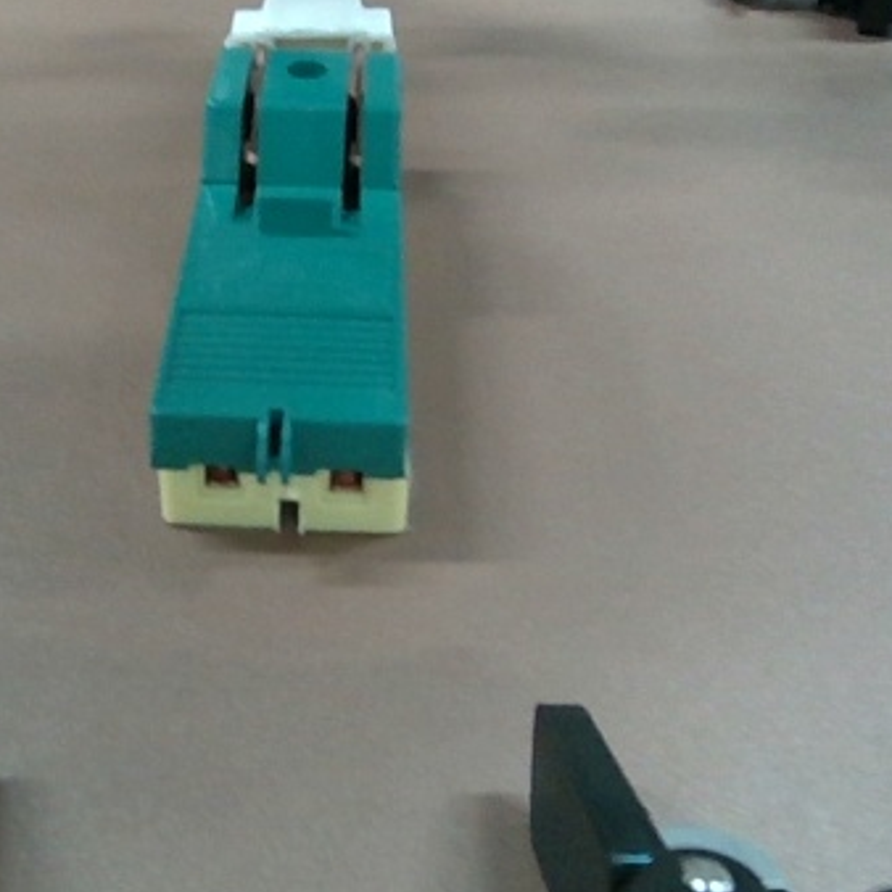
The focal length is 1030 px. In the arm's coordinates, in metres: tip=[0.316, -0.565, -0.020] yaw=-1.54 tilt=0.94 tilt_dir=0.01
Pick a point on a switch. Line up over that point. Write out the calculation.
Switch: at (291, 339)
Going straight down, the gripper lands at: (231, 762)
Gap right in the picture ~ 0.011 m
Gap up in the picture ~ 0.056 m
Picture right, in the arm's axes = (cos(yaw), sin(yaw)) = (cos(-1.54), sin(-1.54)) = (0.031, -1.000)
Picture up, in the arm's axes = (-sin(yaw), cos(yaw)) = (1.000, 0.031)
Move = gap right * picture right + gap up * picture up = 0.011 * (0.031, -1.000) + 0.056 * (1.000, 0.031) = (0.056, -0.009) m
Goal = tip + move = (0.316, -0.565) + (0.056, -0.009) = (0.372, -0.574) m
Length of the move = sqrt(0.056**2 + (-0.009)**2) = 0.057 m
Lined up to begin with (within 0.02 m)? 0.057 >= 0.02, so no
